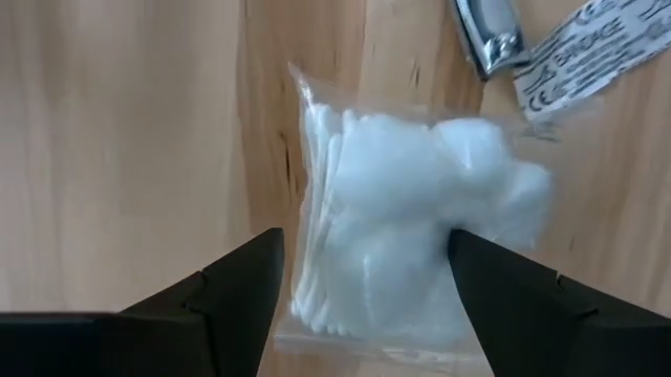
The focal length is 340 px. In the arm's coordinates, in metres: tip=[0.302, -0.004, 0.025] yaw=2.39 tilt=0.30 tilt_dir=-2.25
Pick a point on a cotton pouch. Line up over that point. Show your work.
Cotton pouch: at (404, 226)
Spot straight below the gripper: (369, 250)
Gap right in the image ≈ 0.009 m
Gap up in the image ≈ 0.009 m
Image right, in the arm's axes = (cos(yaw), sin(yaw)) = (cos(2.39), sin(2.39)) = (-0.731, 0.683)
Image up, in the arm's axes = (-sin(yaw), cos(yaw)) = (-0.683, -0.731)
Move = gap right * image right + gap up * image up = 0.009 * (-0.731, 0.683) + 0.009 * (-0.683, -0.731) = (-0.013, 0.000) m
Goal = tip + move = (0.302, -0.004) + (-0.013, 0.000) = (0.289, -0.004) m
Distance to move = sqrt((-0.013)^2 + 0.000^2) = 0.013 m
Already lined up (within 0.02 m)? 0.013 < 0.02, so yes
